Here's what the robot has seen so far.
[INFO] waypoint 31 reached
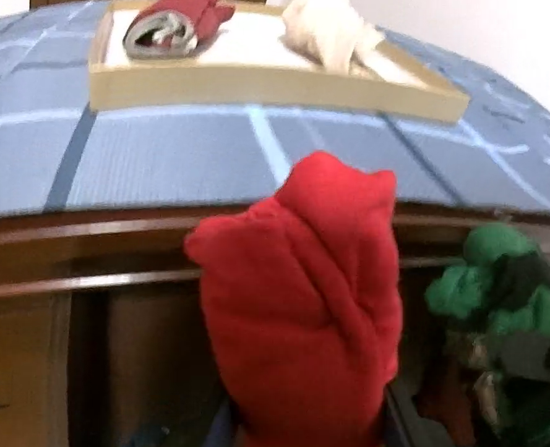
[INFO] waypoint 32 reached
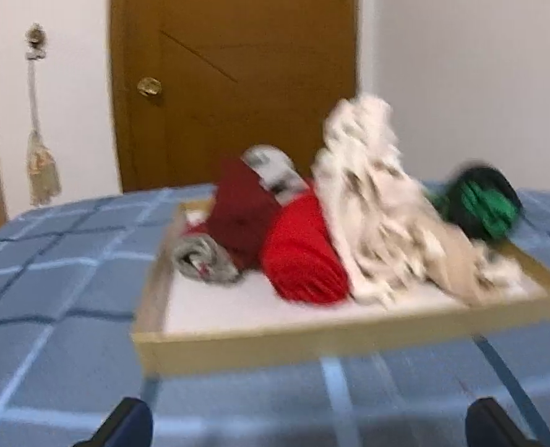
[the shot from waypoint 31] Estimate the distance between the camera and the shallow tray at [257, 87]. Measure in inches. About 9.7 inches.
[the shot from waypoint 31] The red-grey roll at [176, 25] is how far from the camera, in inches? About 10.0 inches.
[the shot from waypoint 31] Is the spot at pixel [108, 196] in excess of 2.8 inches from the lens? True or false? True.
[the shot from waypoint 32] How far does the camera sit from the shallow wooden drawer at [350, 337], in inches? About 8.1 inches.
